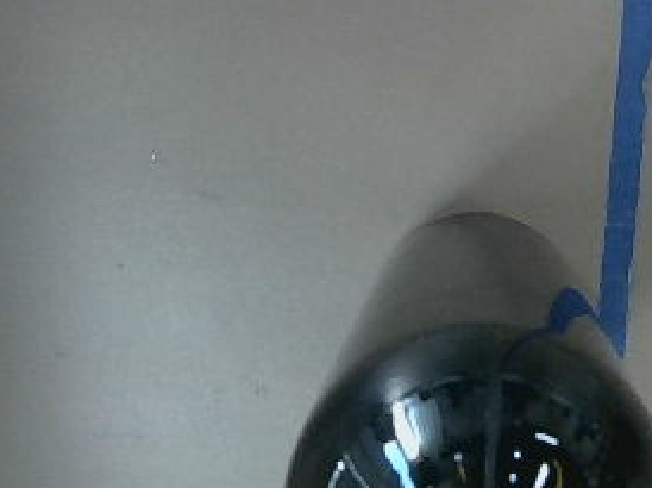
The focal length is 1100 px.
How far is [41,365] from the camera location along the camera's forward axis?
0.369m

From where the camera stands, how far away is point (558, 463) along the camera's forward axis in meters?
0.181

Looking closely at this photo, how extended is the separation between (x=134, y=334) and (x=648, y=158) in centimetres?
17.1

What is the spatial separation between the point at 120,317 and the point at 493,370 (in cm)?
19.7

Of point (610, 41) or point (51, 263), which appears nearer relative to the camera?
point (610, 41)

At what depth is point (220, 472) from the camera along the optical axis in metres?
0.368

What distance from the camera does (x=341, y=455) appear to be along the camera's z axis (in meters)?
0.193

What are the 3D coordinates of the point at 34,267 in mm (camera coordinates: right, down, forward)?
(-90, 7, 362)

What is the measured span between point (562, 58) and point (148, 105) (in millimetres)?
128

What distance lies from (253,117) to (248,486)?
12.0cm

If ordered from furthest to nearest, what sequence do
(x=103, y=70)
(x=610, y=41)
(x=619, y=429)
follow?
(x=103, y=70), (x=610, y=41), (x=619, y=429)

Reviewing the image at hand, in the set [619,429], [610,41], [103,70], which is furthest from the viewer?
[103,70]

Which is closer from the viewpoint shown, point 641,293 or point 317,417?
point 317,417

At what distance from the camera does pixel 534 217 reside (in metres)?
0.338

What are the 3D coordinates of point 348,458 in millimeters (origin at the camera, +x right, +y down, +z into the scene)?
(4, 37, 191)

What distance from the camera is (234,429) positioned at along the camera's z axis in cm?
36.5

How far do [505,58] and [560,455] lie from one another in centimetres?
17.5

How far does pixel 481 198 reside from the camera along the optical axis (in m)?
0.339

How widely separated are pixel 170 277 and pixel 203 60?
0.226 feet

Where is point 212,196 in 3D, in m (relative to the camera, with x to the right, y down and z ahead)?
(-0.035, -0.015, 0.350)

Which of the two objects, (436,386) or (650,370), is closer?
(436,386)

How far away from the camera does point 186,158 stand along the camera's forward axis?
0.349 metres

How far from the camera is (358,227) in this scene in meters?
0.346
